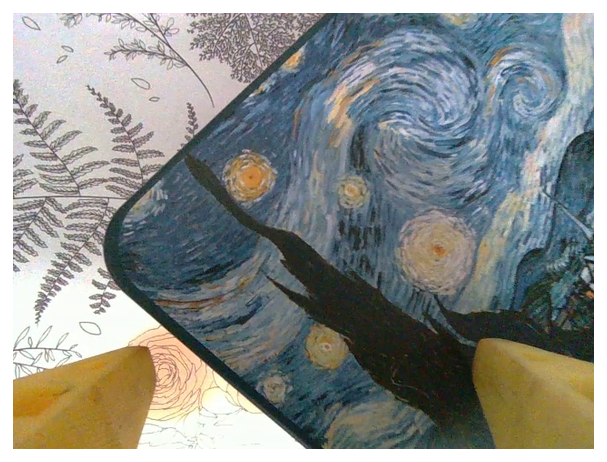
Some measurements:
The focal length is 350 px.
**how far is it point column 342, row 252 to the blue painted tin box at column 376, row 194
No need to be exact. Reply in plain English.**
0.02 m

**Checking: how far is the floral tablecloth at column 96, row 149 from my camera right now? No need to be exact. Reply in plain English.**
The camera is 0.15 m from the floral tablecloth at column 96, row 149.

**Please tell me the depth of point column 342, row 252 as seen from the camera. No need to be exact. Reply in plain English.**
About 0.09 m.

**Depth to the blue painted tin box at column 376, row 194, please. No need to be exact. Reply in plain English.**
About 0.10 m.

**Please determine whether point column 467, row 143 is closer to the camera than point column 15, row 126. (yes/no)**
Yes.

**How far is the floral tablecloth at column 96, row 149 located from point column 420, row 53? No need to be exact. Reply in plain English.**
Around 0.14 m, point to point.

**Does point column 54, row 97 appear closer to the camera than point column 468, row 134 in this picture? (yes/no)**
No.

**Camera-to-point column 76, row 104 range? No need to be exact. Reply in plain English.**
Maybe 0.15 m.

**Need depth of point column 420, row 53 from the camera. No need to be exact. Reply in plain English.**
It's roughly 0.10 m from the lens.

